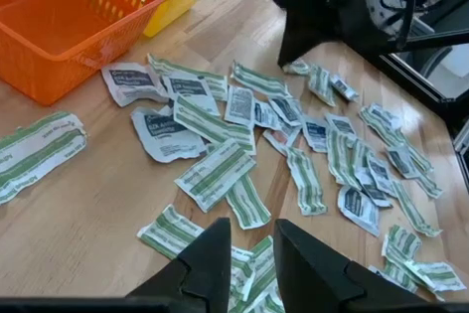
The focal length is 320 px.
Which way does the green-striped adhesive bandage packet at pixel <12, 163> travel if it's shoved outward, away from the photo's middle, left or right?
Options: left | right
left
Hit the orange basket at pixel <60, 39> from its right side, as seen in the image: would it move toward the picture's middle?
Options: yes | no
no
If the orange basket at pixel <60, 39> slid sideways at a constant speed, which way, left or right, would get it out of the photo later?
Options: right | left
right
